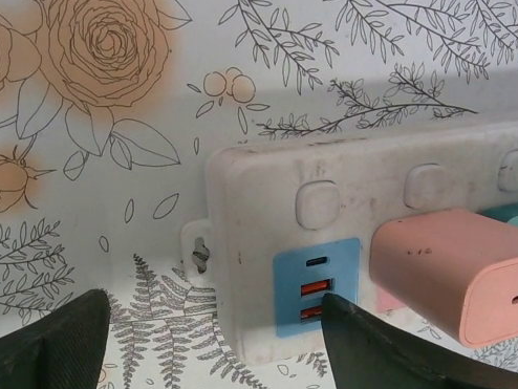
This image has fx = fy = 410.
Prompt: In the photo, does the white power strip appear to the left of the hand? Reply YES or NO.
Response: NO

Prompt: What's the forward offset of the white power strip from the fingertips along the tool axis?
Response: About 2.4 cm

